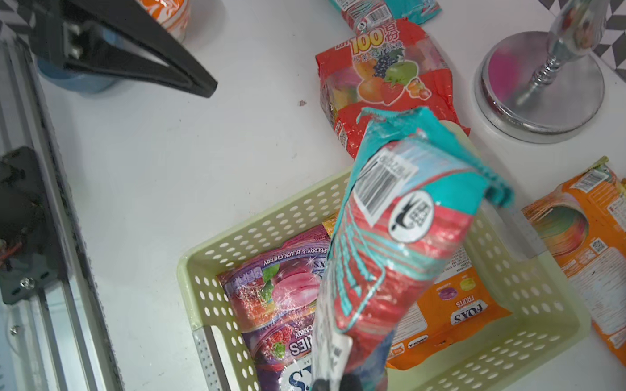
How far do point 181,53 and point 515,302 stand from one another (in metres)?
0.338

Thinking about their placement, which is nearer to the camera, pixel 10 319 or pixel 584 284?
pixel 584 284

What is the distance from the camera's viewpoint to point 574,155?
37.1 centimetres

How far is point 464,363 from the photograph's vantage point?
0.939 feet

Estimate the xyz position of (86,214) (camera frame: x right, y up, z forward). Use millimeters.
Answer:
(-291, -24, 382)

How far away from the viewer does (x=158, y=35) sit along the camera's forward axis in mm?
160

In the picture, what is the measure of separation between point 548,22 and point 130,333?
2.192 feet

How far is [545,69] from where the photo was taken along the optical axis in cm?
36.8

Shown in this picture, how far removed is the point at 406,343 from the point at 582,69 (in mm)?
387

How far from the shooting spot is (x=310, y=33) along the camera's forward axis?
1.516 ft

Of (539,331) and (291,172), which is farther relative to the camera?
(291,172)

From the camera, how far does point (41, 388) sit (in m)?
0.312

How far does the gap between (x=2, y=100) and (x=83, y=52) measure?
17.69 inches

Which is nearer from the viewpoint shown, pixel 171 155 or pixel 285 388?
pixel 285 388

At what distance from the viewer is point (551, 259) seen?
247 mm

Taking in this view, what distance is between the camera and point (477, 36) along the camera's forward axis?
44.1 centimetres

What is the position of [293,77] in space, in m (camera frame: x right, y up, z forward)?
(-0.027, 0.155, 0.436)
